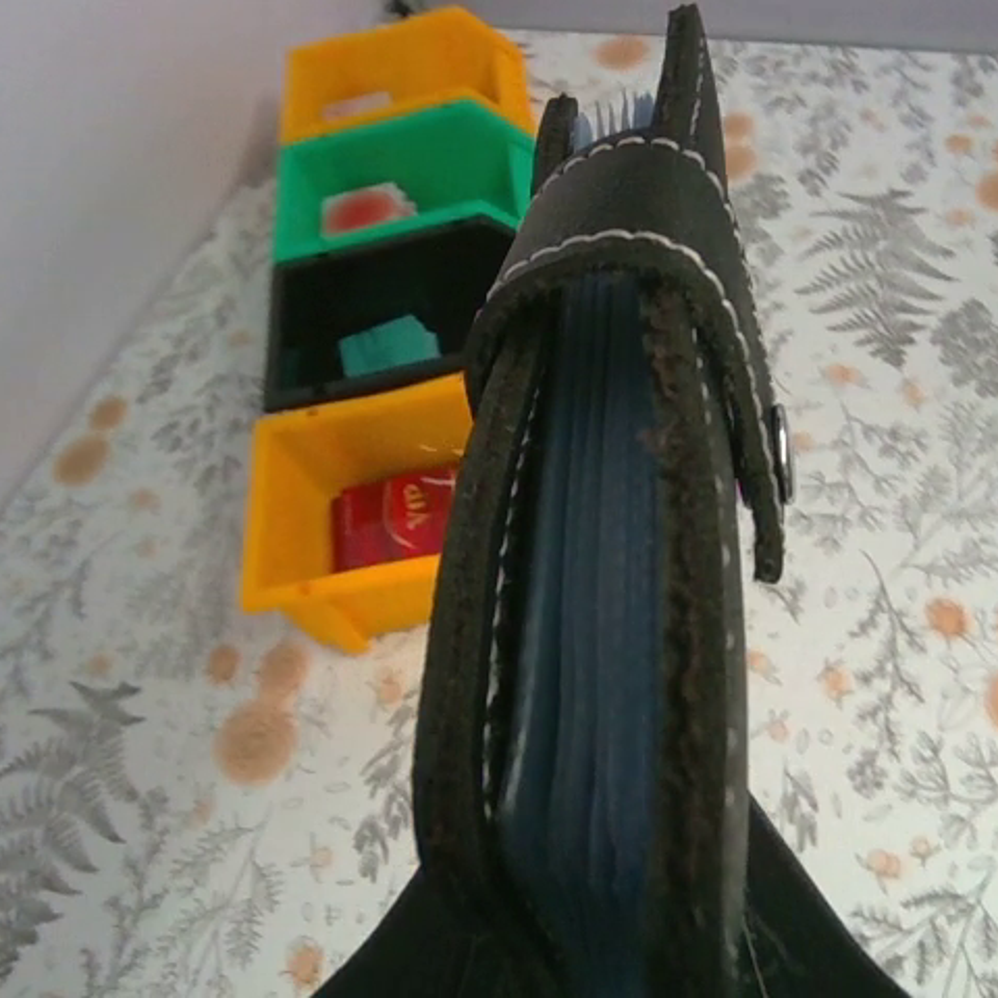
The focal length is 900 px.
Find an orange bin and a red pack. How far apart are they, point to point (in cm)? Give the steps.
Orange bin: pixel (429, 61), depth ≈ 71.4 cm
Red pack: pixel (387, 514), depth ≈ 53.1 cm
Difference in the image plane ≈ 35.7 cm
Depth difference = 71.4 - 53.1 = 18.3 cm
Total distance = √(difference in the image plane² + depth difference²) = √(35.7² + 18.3²) = 40.1 cm
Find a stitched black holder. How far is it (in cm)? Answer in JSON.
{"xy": [743, 934], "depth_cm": 5.9}
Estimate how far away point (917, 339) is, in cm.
55.5
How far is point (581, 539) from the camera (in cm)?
6.7
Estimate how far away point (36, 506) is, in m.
0.60
